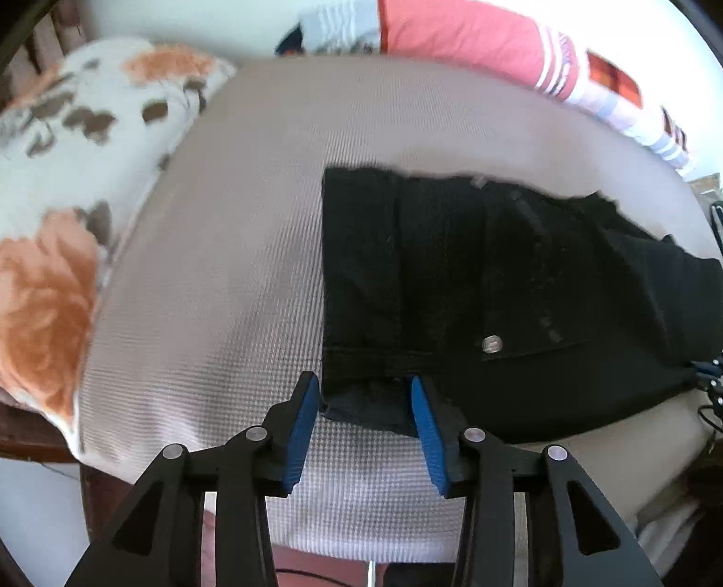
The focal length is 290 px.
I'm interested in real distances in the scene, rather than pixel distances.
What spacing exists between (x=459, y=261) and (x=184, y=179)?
0.287 m

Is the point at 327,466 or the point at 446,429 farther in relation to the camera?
the point at 327,466

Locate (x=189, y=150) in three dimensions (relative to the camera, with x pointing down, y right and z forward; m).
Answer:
(-0.178, -0.210, 0.274)

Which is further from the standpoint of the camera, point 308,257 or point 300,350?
point 308,257

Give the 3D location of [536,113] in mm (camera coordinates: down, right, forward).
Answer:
(-288, 274, 325)

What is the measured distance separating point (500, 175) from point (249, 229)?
25.0cm

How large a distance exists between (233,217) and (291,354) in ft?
0.440

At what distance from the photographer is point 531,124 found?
309mm

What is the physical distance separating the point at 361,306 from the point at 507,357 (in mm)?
95

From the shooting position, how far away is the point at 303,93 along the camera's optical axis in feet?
1.027

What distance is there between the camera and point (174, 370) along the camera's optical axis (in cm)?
17.7

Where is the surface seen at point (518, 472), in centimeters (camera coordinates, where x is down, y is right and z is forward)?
(4.9, 4.3, 5.9)

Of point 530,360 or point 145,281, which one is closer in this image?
point 530,360

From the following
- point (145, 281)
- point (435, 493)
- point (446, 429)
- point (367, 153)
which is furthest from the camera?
point (367, 153)

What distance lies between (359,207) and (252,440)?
0.463 feet

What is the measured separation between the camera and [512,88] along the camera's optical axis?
1.166 ft

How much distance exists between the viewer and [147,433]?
15.5 cm

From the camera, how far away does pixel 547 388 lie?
151mm

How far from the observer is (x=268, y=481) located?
60mm

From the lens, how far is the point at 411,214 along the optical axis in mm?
175

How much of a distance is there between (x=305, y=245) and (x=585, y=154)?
1.396ft

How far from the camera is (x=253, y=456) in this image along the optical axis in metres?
0.064

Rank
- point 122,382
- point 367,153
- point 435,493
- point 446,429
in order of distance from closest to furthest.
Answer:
1. point 446,429
2. point 435,493
3. point 122,382
4. point 367,153
